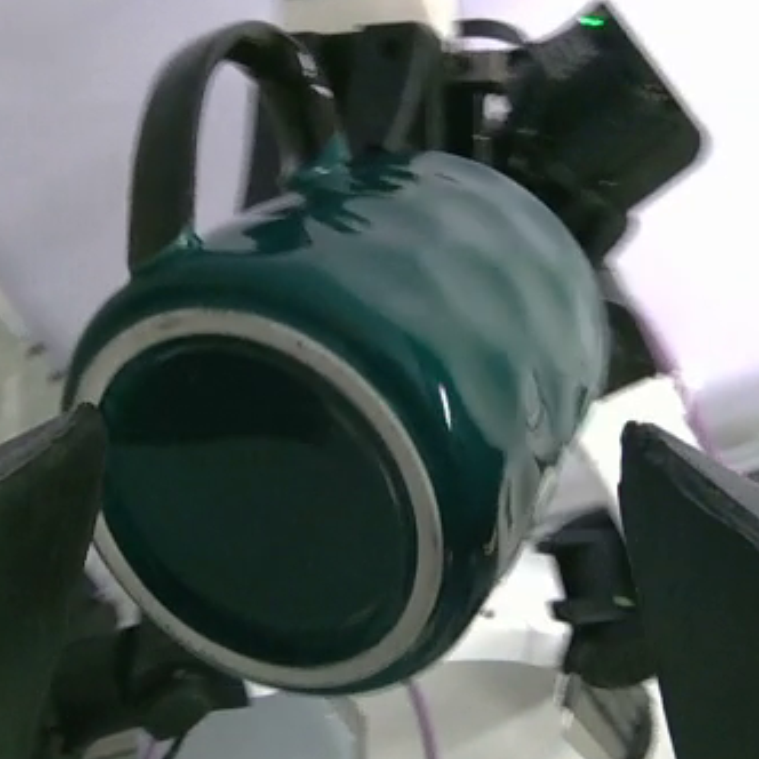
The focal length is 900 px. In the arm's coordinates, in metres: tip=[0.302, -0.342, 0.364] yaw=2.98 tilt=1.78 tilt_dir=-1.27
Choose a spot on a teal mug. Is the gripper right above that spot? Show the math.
Teal mug: pixel (344, 385)
Going straight down, the gripper lands at: (192, 501)
Error right in the picture ≈ -0.013 m (as if seen from straight overhead; perspective puts the point's pixel right of the landing spot)
Error up in the picture ≈ -0.011 m (as if seen from straight overhead; perspective puts the point's pixel above the landing spot)
Picture right, in the arm's axes = (cos(yaw), sin(yaw)) = (cos(2.98), sin(2.98)) = (-0.987, 0.161)
Picture up, in the arm's axes = (-sin(yaw), cos(yaw)) = (-0.161, -0.987)
Move = error right × picture right + error up × picture up = -0.013 × (-0.987, 0.161) + (-0.011) × (-0.161, -0.987) = (0.015, 0.009) m
New position = tip + move = (0.302, -0.342) + (0.015, 0.009) = (0.317, -0.333) m
Distance to move = √(0.015² + 0.009²) = 0.017 m
Lined up (within 0.02 m)? 0.017 < 0.02, so yes
